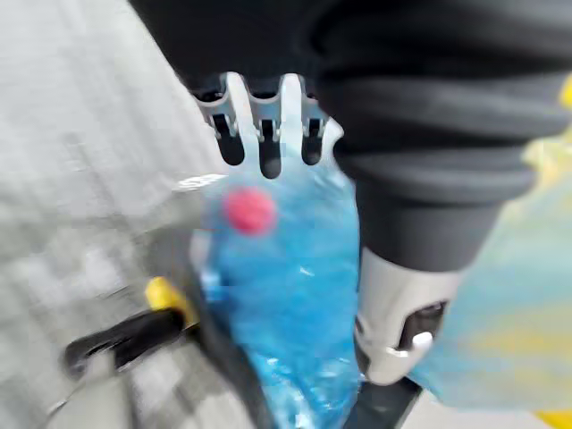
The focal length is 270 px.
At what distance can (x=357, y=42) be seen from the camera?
53 mm

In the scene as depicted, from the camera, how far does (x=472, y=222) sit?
70 mm

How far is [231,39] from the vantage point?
0.219ft

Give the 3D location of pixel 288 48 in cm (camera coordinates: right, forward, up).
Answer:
(-0.2, 6.4, 4.0)

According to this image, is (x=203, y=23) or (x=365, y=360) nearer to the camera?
(x=203, y=23)

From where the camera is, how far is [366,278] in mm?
96

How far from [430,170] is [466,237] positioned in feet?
0.078

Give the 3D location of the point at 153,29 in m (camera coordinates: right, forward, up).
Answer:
(-0.037, 0.070, 0.049)

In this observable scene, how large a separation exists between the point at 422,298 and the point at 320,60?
7.3 cm

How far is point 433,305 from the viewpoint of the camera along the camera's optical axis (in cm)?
8.6

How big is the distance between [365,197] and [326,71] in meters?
0.033

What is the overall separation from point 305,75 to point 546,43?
0.047 m

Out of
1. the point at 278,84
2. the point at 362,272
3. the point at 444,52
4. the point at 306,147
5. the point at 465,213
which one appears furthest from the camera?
the point at 306,147

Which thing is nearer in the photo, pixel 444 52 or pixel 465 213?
pixel 444 52

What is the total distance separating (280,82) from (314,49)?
9.2 centimetres

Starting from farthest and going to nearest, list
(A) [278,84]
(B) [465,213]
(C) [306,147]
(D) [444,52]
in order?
(C) [306,147] → (A) [278,84] → (B) [465,213] → (D) [444,52]

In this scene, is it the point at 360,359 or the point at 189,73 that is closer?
the point at 189,73

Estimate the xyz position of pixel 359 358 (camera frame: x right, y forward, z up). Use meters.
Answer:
(0.026, 0.110, -0.056)

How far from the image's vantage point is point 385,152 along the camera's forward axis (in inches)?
2.54

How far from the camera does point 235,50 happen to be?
0.070 metres

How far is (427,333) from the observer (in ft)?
0.301

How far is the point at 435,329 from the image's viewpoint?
9.2 centimetres
